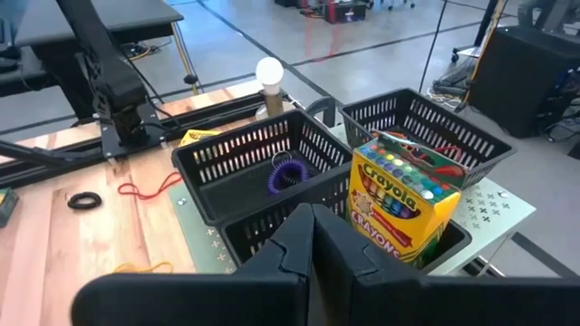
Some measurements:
In the depth comparison of the spot at column 154, row 73 and the spot at column 504, row 97, the closer one is the spot at column 504, row 97.
When the spot at column 343, row 195 and the spot at column 393, row 82 are compared by distance to the camera, the closer is the spot at column 343, row 195.
The distance separating the spot at column 154, row 73 and the spot at column 231, row 75 is roughly 0.83 meters.
As the crow flies, the spot at column 393, row 82 to the spot at column 504, row 97 is 0.93 meters.
In the depth comparison of the spot at column 435, row 273 and the spot at column 197, row 52, the closer one is the spot at column 435, row 273.
The camera is separated from the spot at column 231, row 75 by 2.97 meters.
The distance of the spot at column 197, row 52 from the spot at column 435, row 273 is about 3.75 meters.
